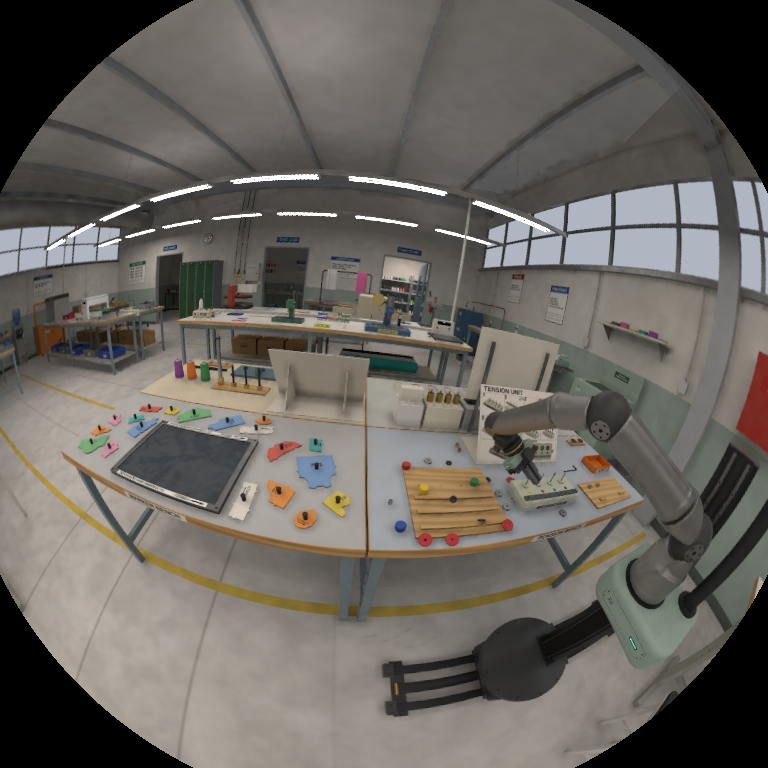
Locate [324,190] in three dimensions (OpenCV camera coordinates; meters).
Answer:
(-1.444, -4.695, 4.932)

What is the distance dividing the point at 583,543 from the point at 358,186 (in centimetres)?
692.0

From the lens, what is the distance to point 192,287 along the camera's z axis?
508.7 cm

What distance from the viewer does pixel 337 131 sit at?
8.835 feet

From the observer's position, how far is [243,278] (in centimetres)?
548.3

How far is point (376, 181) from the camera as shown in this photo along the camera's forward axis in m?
2.50

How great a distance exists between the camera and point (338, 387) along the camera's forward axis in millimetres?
1163

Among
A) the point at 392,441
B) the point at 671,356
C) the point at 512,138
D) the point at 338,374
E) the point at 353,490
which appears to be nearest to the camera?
the point at 353,490

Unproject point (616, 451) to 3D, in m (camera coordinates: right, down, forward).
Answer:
(0.424, 0.123, 0.324)

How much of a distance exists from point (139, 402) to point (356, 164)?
5621 millimetres

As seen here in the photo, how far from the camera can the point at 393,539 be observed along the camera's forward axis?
557 mm

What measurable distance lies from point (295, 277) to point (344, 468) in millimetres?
9385

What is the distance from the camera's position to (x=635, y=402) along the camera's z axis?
5.629ft

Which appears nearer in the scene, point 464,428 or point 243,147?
point 464,428

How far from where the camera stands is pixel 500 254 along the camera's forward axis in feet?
16.39

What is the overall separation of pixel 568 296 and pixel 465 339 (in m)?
2.80

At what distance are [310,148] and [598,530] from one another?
21.031ft

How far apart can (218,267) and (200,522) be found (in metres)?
6.86

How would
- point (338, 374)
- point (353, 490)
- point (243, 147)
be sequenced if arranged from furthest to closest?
point (243, 147), point (338, 374), point (353, 490)

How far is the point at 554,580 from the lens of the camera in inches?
39.73

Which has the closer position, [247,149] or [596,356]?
[596,356]

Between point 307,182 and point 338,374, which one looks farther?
point 307,182

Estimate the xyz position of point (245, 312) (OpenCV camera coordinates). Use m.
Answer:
(-1.813, -0.936, 2.962)
